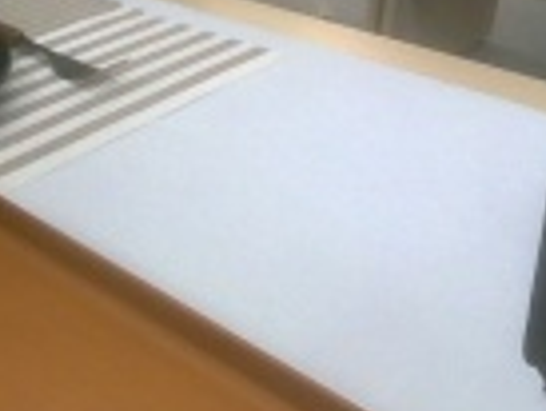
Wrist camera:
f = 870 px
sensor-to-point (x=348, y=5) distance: 1.271 meters.
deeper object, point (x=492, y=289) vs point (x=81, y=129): Point (x=81, y=129).
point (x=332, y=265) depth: 0.399 meters.
